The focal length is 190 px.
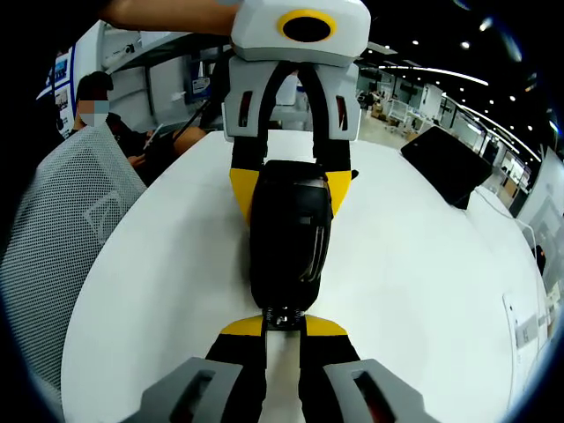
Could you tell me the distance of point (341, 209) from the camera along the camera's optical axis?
219 millimetres

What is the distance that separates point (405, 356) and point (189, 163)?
398 mm

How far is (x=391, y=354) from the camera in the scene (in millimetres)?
103

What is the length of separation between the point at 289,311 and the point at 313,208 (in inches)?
2.49

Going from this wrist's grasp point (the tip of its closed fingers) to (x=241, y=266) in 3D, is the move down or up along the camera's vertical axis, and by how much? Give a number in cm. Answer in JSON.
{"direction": "up", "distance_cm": 2.6}

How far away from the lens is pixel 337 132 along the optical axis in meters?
0.116

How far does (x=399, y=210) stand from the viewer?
230 millimetres

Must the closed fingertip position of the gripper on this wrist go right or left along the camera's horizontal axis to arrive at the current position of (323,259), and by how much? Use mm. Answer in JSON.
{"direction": "right", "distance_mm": 18}

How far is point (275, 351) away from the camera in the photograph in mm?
109

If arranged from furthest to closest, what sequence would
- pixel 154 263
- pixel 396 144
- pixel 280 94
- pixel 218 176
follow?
pixel 396 144, pixel 280 94, pixel 218 176, pixel 154 263

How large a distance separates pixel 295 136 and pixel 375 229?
0.310m

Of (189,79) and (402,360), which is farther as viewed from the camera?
(189,79)

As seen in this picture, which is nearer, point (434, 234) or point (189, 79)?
point (434, 234)

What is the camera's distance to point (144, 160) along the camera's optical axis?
2.249 feet

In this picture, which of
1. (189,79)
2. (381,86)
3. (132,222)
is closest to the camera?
(132,222)

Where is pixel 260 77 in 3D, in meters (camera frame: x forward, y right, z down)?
(0.096, -0.016, -0.099)

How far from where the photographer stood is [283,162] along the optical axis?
11.5cm

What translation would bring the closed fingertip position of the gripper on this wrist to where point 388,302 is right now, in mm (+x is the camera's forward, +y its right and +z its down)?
(11, 88, 7)

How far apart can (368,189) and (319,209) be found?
0.665 feet

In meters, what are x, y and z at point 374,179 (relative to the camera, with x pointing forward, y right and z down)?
(0.282, 0.153, -0.078)

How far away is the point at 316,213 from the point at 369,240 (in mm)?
122

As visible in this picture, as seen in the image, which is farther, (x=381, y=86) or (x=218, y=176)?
(x=381, y=86)

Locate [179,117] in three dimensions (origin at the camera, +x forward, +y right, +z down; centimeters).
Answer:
(86.0, -63.4, -65.2)

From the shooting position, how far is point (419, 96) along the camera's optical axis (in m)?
3.286

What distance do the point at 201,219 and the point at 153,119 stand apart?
1557 millimetres

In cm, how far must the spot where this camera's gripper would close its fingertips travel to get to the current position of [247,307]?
3.3

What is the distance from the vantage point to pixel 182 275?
145mm
